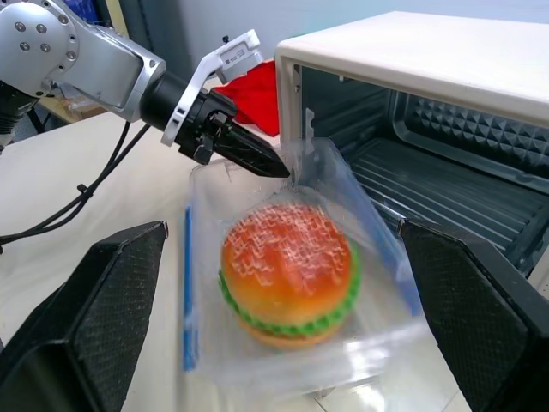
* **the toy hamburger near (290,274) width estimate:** 88 mm
